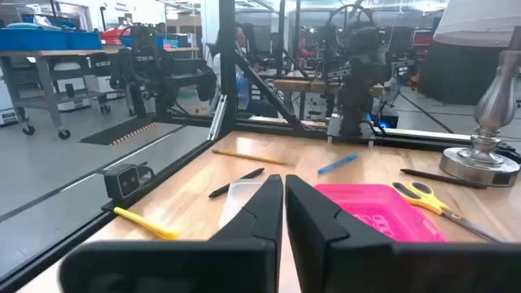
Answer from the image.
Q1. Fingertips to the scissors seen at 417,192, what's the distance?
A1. 44.7cm in a straight line.

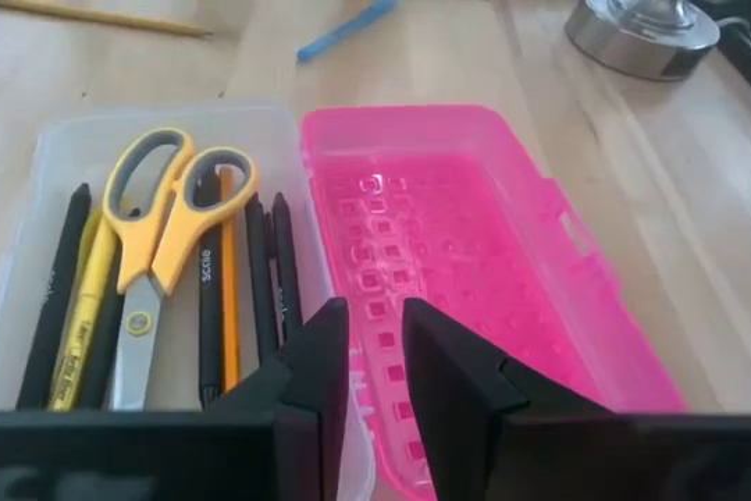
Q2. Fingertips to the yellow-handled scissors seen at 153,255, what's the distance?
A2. 14.4cm in a straight line.

